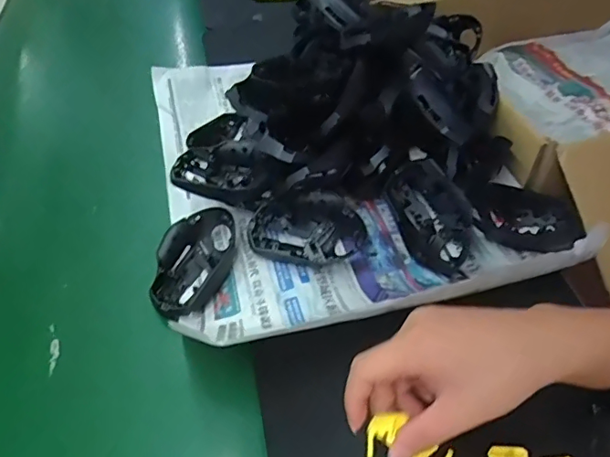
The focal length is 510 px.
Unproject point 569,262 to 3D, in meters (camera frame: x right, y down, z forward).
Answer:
(0.238, 0.031, 0.460)

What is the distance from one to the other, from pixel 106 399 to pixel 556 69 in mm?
779

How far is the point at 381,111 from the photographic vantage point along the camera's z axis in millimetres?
530

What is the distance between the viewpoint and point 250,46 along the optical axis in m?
0.91

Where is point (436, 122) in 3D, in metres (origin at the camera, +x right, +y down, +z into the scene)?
(0.132, -0.105, 0.509)

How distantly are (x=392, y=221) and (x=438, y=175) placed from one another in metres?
0.07

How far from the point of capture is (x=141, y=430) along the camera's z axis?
43.7cm

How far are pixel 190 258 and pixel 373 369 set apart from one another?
10.57 inches

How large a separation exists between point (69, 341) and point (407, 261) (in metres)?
0.34

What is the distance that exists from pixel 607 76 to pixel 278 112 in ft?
1.85

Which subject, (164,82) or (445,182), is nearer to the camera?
(445,182)

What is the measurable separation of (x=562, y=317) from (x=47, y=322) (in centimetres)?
45.3

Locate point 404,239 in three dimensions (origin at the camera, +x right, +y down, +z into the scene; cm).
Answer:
(10.1, 1.2, 51.4)

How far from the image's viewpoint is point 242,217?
555mm

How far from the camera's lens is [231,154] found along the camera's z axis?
0.55 meters

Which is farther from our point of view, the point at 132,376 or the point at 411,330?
the point at 132,376

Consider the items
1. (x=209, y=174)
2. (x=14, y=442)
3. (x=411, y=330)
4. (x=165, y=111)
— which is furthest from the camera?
(x=165, y=111)

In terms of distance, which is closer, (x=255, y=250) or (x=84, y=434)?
(x=84, y=434)

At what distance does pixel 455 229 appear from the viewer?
1.657 feet

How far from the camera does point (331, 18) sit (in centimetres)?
58.0

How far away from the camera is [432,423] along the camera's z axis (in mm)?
322

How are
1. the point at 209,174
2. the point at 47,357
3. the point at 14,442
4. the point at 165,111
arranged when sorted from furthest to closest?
the point at 165,111 → the point at 209,174 → the point at 47,357 → the point at 14,442

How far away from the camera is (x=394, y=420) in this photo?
340mm
